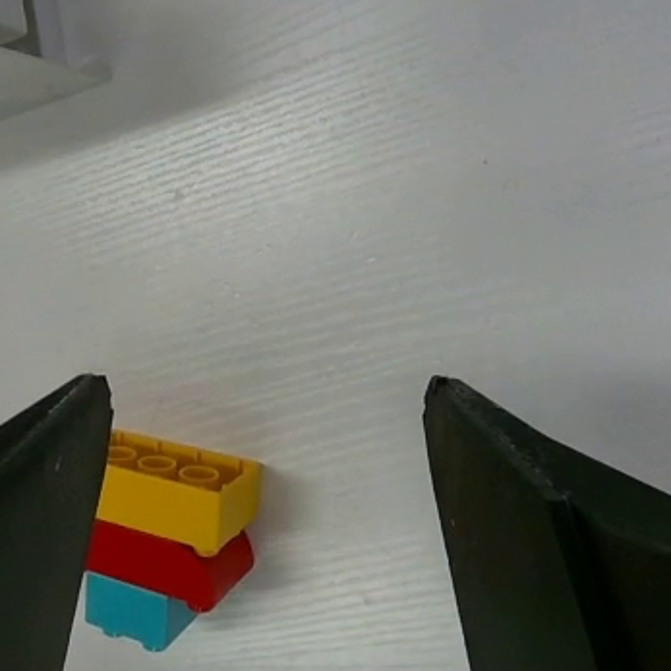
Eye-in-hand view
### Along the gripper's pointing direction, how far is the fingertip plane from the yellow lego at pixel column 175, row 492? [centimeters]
2.4 centimetres

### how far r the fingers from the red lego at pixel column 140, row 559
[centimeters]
12.1 centimetres

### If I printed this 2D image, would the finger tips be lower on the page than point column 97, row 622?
No

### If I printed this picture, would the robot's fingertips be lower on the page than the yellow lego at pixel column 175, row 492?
No

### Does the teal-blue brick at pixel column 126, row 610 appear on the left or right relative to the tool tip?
Left

